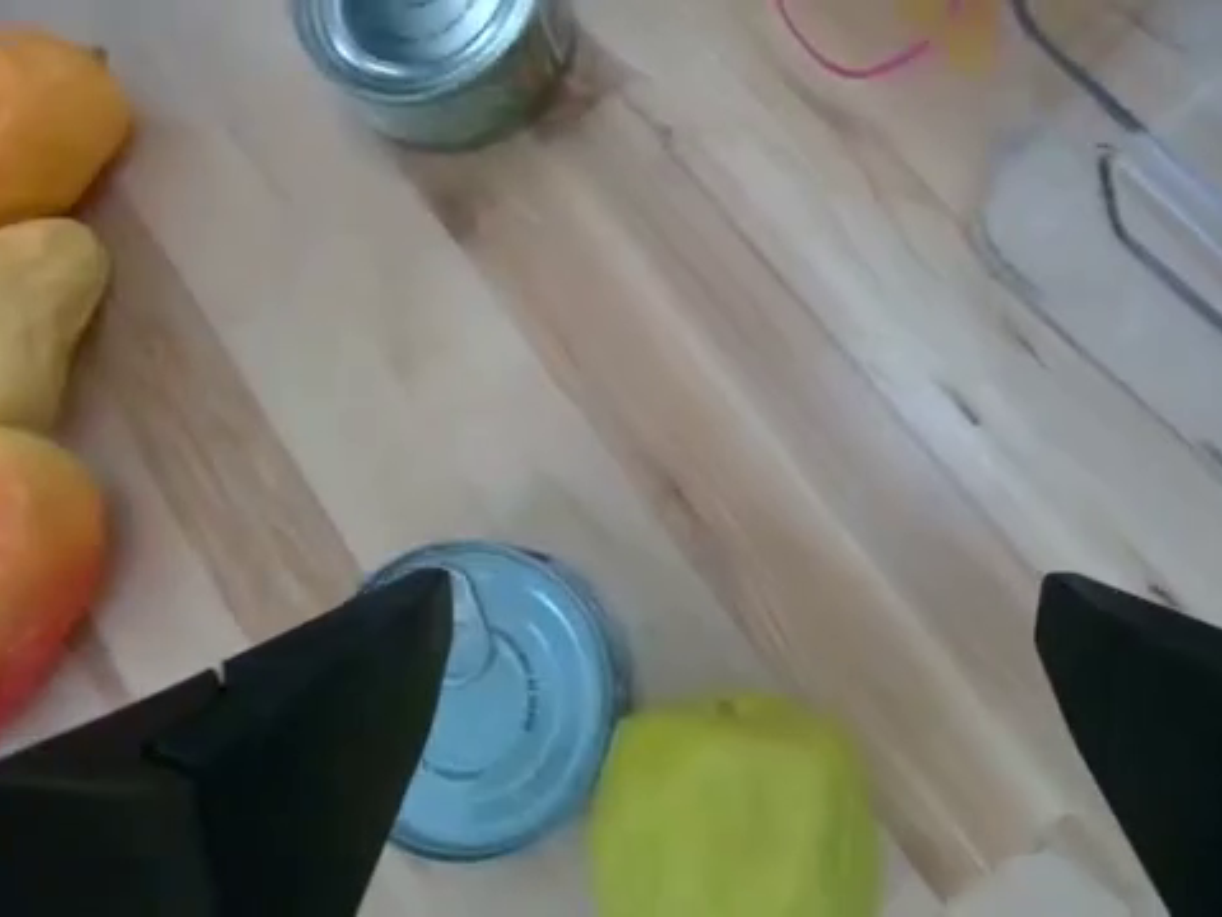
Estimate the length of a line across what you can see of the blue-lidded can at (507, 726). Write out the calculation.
Physical span ≈ 8.2 cm
Edge pixels: (489, 543), (520, 849)
Span in pixels = √((520 - 489)² + (849 - 543)²) = 308 px
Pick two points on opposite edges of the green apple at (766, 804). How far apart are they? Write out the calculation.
Physical span ≈ 6.3 cm
Edge pixels: (594, 804), (869, 804)
Span in pixels = 869 - 594 = 275 px
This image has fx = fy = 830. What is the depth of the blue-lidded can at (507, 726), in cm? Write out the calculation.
Depth = focal length × physical span / span in pixels = 830 × 8.2 / 308 = 22.1 cm
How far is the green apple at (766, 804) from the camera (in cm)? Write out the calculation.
Depth = focal length × physical span / span in pixels = 830 × 6.3 / 275 = 19.0 cm
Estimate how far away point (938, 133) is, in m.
0.263
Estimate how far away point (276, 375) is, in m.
0.286
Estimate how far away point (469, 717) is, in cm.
22.6
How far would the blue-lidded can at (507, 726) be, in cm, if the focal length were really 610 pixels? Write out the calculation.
Depth = focal length × physical span / span in pixels = 610 × 8.2 / 308 = 16.2 cm
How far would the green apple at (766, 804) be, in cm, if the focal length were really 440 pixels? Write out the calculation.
Depth = focal length × physical span / span in pixels = 440 × 6.3 / 275 = 10.1 cm
